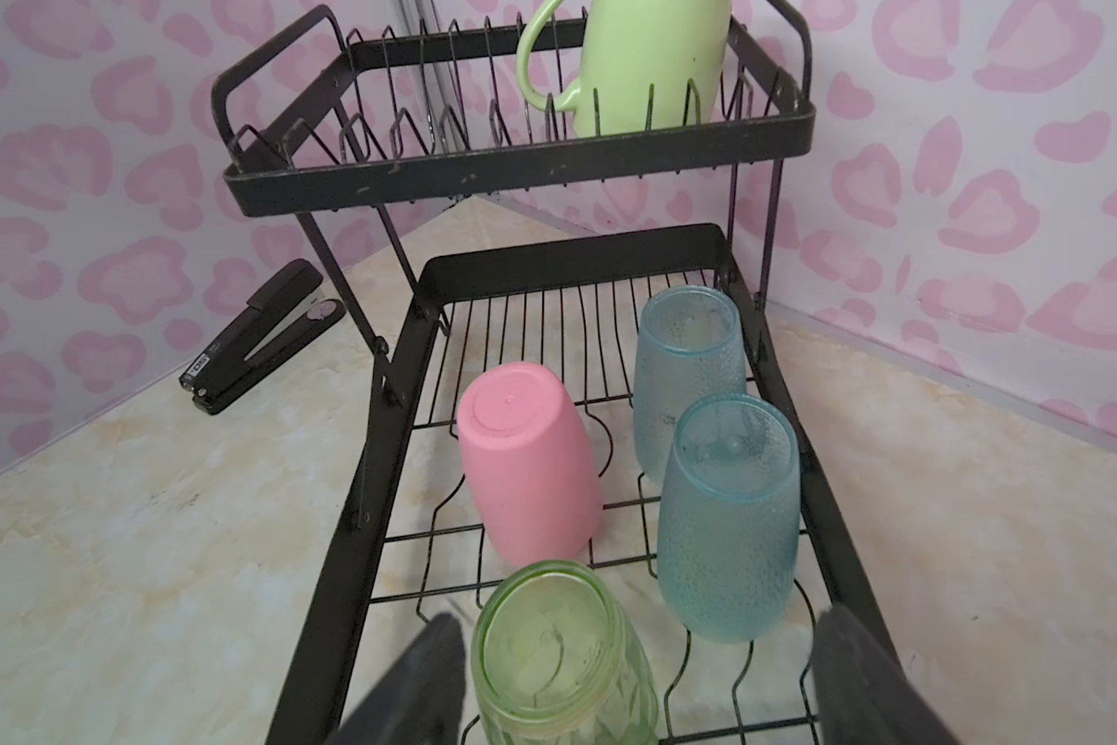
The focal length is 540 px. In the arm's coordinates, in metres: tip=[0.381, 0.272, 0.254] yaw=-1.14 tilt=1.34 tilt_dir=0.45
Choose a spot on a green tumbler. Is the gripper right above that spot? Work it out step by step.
Green tumbler: pixel (558, 691)
Going straight down, the gripper lands: below the picture
Gap right in the picture ~ -0.038 m
Gap up in the picture ~ 0.037 m
Picture right, in the arm's axes = (cos(yaw), sin(yaw)) = (cos(-1.14), sin(-1.14)) = (0.418, -0.909)
Picture up, in the arm's axes = (-sin(yaw), cos(yaw)) = (0.909, 0.418)
Move = gap right * picture right + gap up * picture up = -0.038 * (0.418, -0.909) + 0.037 * (0.909, 0.418) = (0.018, 0.050) m
New position = tip + move = (0.381, 0.272) + (0.018, 0.050) = (0.399, 0.322) m
Distance to move = sqrt(0.018**2 + 0.050**2) = 0.053 m
Lined up (within 0.02 m)? 0.053 >= 0.02, so no
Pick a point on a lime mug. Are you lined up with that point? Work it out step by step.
Lime mug: pixel (651, 27)
Going straight down, the gripper lands: below the picture
Gap right in the picture ~ 0.015 m
Gap up in the picture ~ 0.260 m
Picture right, in the arm's axes = (cos(yaw), sin(yaw)) = (cos(-1.14), sin(-1.14)) = (0.418, -0.909)
Picture up, in the arm's axes = (-sin(yaw), cos(yaw)) = (0.909, 0.418)
Move = gap right * picture right + gap up * picture up = 0.015 * (0.418, -0.909) + 0.260 * (0.909, 0.418) = (0.243, 0.095) m
New position = tip + move = (0.381, 0.272) + (0.243, 0.095) = (0.624, 0.367) m
Distance to move = sqrt(0.243**2 + 0.095**2) = 0.261 m
Lined up (within 0.02 m)? 0.261 >= 0.02, so no
